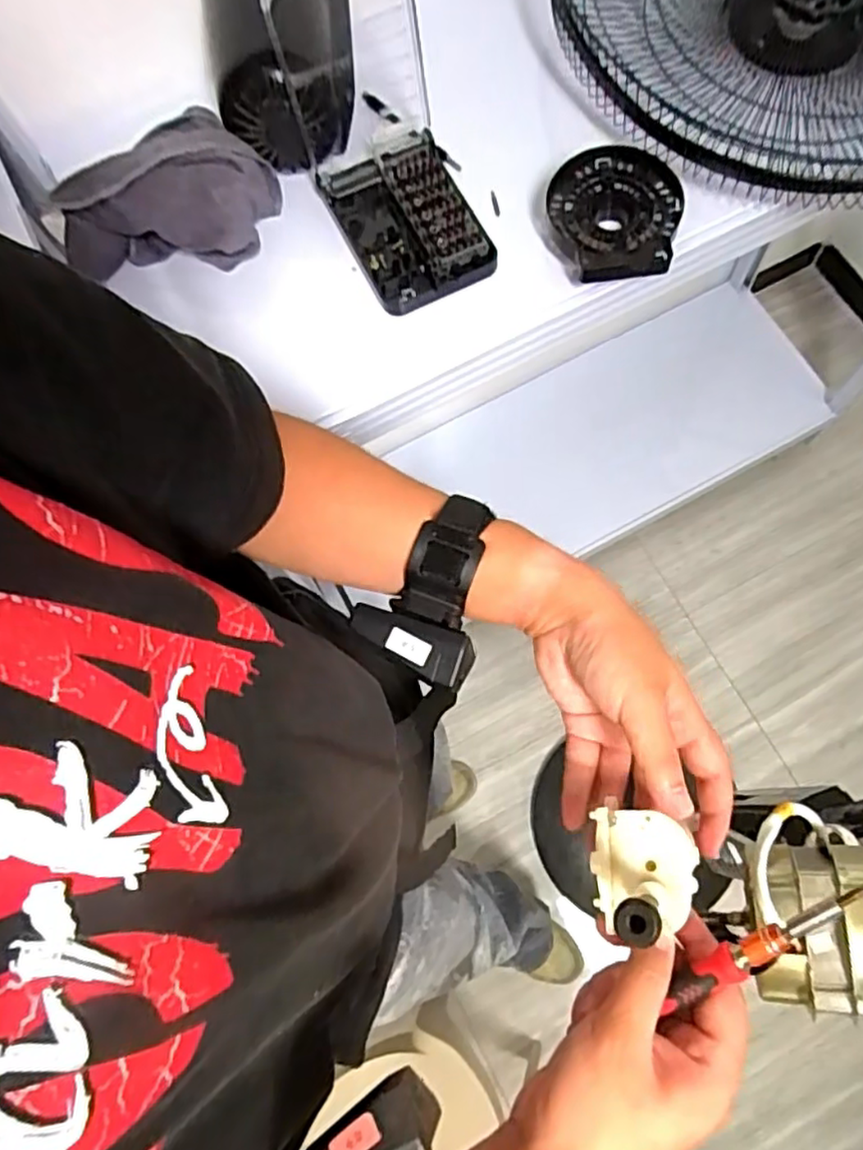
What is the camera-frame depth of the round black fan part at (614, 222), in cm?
58.8
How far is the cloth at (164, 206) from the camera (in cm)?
58.0
